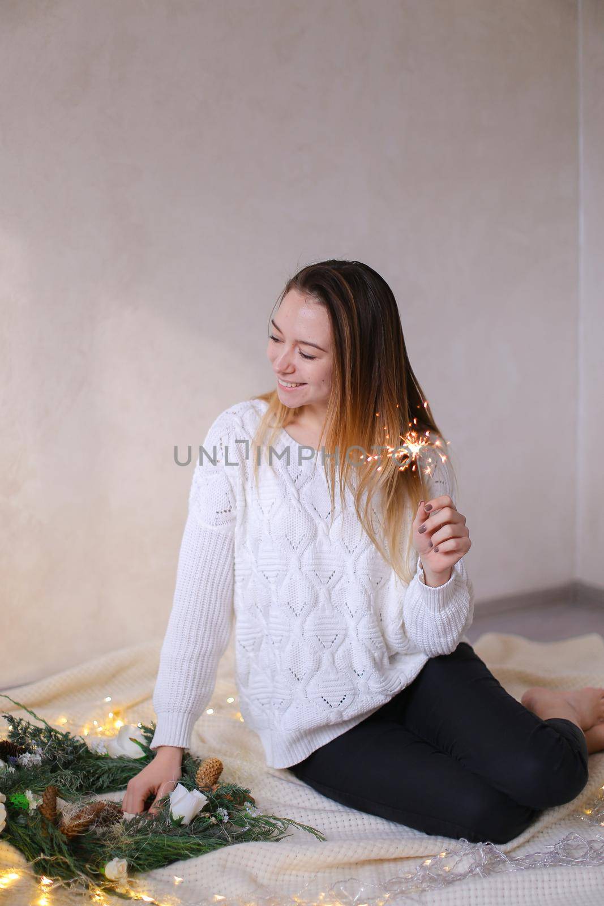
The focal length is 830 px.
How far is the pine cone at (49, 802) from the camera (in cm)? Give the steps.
Edge pixels: (52, 785), (52, 823)
Real span ≈ 5.7 cm
Span in pixels = 823 - 785 = 38 px
Depth = focal length * real span / span in pixels = 830 * 5.7 / 38 = 124.5 cm
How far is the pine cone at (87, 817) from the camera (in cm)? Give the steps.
Edge pixels: (60, 828), (121, 807)
Real span ≈ 9.9 cm
Span in pixels = sqrt((121 - 60)^2 + (828 - 807)^2) = 65 px
Depth = focal length * real span / span in pixels = 830 * 9.9 / 65 = 126.4 cm
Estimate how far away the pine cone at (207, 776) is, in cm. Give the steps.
Edge pixels: (209, 757), (209, 790)
Real span ≈ 5.4 cm
Span in pixels = 790 - 757 = 33 px
Depth = focal length * real span / span in pixels = 830 * 5.4 / 33 = 135.8 cm
